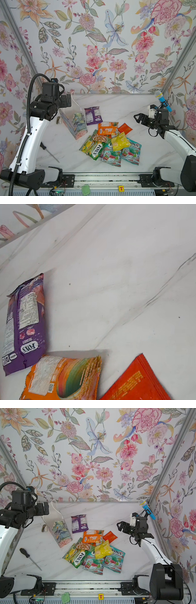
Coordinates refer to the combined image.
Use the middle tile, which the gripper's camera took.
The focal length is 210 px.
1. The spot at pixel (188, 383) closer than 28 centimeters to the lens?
yes
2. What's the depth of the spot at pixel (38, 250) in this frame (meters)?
Somewhere near 0.536 meters.
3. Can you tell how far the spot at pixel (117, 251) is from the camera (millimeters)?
Roughly 351 millimeters.
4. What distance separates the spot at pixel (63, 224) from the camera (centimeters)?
Estimated at 49.3 centimeters.
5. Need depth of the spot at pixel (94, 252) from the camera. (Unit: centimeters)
39.3 centimeters from the camera.
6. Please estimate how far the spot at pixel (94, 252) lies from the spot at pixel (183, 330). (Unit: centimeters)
About 22.5 centimeters.
